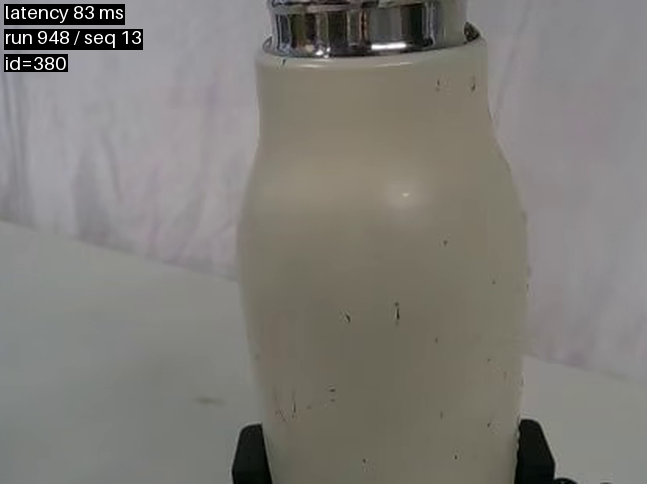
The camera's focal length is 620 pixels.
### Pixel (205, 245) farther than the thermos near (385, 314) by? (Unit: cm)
approximately 52.9 cm

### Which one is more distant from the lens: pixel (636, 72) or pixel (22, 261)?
pixel (22, 261)

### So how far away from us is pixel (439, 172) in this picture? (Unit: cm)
approximately 11.6 cm

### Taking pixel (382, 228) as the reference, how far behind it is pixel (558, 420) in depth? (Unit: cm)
approximately 30.7 cm

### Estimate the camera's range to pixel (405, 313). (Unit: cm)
approximately 12.0 cm

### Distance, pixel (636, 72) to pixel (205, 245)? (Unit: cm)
approximately 43.1 cm

